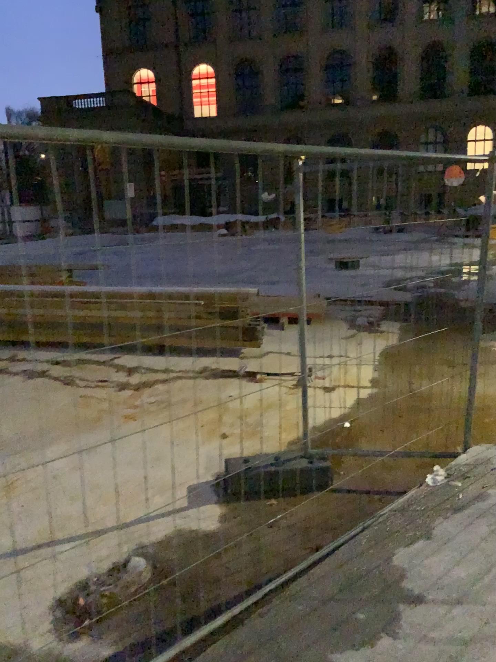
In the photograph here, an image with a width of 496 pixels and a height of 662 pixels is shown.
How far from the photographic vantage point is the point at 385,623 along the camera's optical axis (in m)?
2.04

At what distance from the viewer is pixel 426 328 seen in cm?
298

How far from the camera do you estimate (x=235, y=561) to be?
261 centimetres

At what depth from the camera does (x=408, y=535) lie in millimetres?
2545

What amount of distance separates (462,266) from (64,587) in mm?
2568

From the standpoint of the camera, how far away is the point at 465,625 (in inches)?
78.9

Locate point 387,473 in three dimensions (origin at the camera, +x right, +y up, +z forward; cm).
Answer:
(84, -89, 329)

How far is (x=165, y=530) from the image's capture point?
306 centimetres

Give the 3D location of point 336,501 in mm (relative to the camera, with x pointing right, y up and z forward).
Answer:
(495, -990, 3059)

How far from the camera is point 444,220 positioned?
9.47ft

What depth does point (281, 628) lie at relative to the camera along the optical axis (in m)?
2.06

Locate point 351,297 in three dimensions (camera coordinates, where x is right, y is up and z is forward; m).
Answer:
(0.48, 0.12, 2.51)

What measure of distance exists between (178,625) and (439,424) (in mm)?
1843

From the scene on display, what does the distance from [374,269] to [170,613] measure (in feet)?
5.83

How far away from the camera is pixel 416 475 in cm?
326
